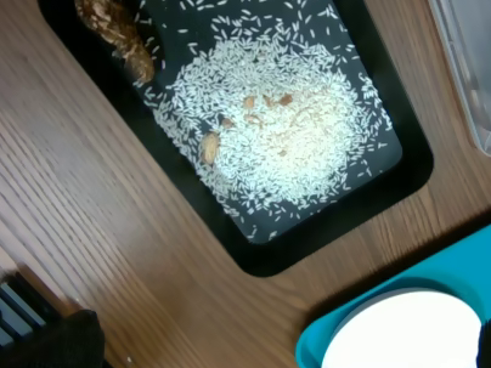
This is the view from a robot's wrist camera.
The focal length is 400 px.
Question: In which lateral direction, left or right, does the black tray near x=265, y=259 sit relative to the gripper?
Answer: Left!

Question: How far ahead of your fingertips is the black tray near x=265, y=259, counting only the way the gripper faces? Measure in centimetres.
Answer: Around 23 cm to go.

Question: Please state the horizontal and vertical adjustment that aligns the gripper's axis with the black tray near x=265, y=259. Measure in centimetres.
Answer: Move the gripper 3 cm to the left and 14 cm down.

